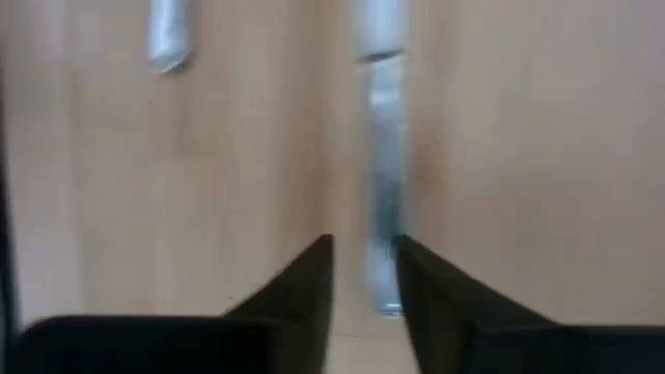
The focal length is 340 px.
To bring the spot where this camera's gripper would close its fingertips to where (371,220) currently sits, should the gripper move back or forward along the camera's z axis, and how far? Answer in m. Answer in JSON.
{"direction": "forward", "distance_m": 0.038}

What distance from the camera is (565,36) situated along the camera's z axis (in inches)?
4.88

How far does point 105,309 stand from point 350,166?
6.22 inches

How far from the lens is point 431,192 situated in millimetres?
141

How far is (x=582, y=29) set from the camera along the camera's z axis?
123 millimetres

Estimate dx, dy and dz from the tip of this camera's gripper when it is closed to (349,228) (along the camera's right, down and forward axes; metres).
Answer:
(-0.003, -0.001, 0.041)

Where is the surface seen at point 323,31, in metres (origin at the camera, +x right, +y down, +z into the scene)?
(-0.004, -0.066, 0.141)

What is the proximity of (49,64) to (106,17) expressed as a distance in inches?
1.67

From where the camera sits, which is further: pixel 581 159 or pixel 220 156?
pixel 220 156

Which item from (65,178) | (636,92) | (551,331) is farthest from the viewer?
(65,178)

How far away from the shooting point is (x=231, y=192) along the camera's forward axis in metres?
0.159

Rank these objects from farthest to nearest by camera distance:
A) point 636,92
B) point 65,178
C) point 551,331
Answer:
point 65,178
point 636,92
point 551,331

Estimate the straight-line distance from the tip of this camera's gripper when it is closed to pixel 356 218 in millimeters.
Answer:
40

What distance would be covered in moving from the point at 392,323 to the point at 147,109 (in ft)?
0.507

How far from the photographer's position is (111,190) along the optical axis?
0.566ft

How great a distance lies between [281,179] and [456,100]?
0.082 metres

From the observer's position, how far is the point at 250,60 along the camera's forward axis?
0.489 ft

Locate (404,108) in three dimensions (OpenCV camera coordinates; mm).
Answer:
(29, -33, 139)

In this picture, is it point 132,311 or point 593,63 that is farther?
point 132,311

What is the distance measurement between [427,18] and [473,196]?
0.074 meters

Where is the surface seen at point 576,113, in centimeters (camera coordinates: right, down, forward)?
(9.2, -2.9, 12.6)

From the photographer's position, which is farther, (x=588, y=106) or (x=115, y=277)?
(x=115, y=277)

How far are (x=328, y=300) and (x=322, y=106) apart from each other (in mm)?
89

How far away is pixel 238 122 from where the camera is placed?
15.4cm

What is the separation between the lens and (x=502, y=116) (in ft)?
0.432

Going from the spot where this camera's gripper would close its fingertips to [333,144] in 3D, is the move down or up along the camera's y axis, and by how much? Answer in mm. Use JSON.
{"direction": "up", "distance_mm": 38}

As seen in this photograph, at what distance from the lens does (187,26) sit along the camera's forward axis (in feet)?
0.502
